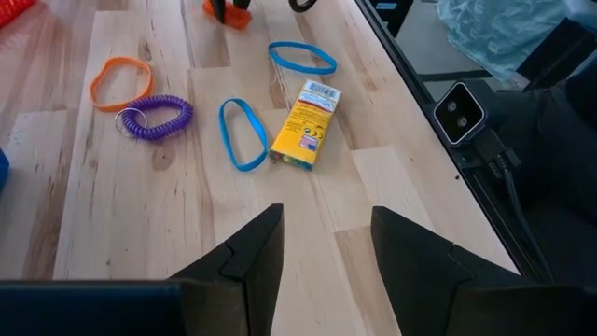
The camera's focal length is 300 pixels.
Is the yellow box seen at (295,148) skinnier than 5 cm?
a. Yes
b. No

a.

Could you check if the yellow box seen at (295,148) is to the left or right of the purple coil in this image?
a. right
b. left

a.

